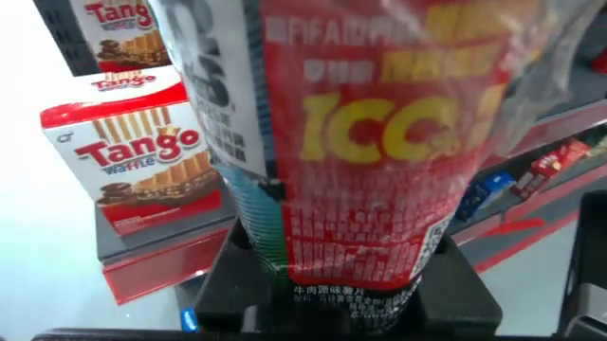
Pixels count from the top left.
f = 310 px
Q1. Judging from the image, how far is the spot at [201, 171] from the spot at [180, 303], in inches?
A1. approximately 18.7 in

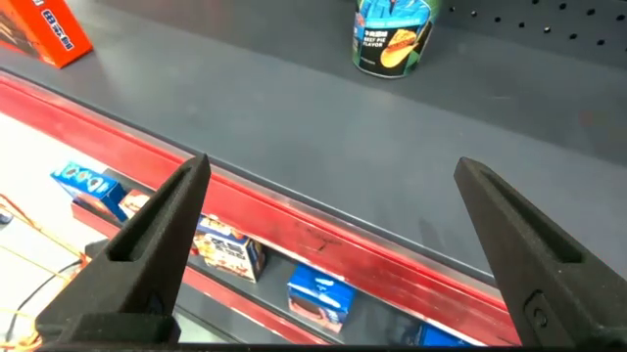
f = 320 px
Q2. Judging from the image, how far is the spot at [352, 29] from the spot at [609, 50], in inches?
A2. approximately 11.0 in

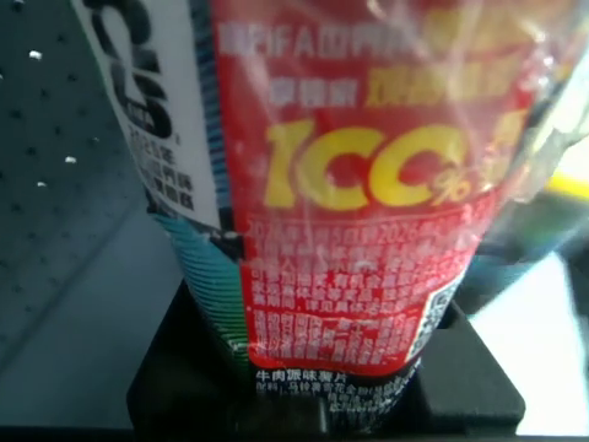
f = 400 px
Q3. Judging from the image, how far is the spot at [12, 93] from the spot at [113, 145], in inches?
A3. approximately 4.2 in

